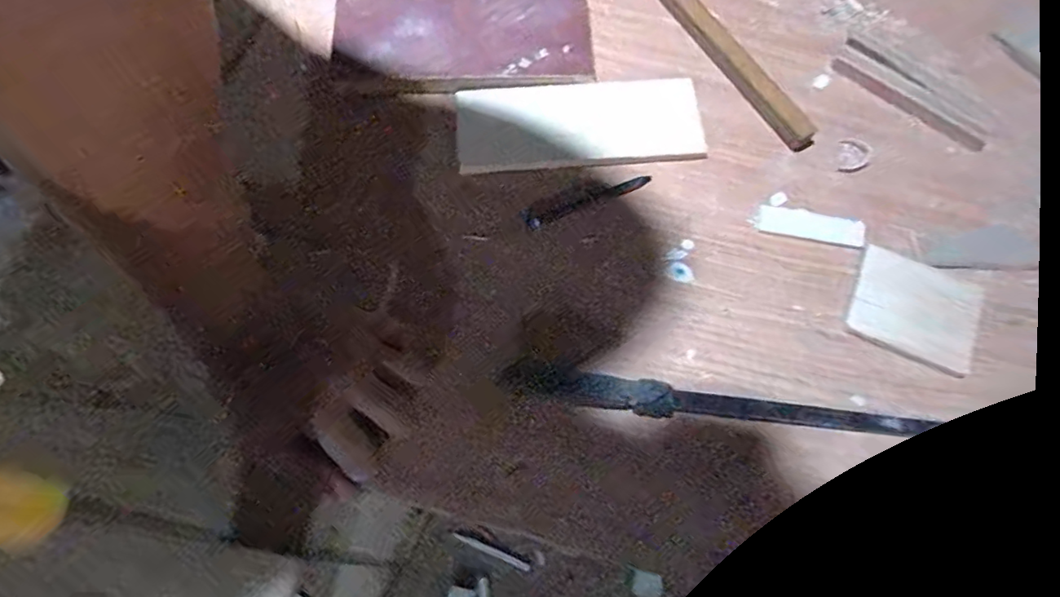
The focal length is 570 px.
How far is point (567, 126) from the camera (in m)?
0.442
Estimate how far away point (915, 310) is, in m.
0.403
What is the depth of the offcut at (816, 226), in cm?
42.9
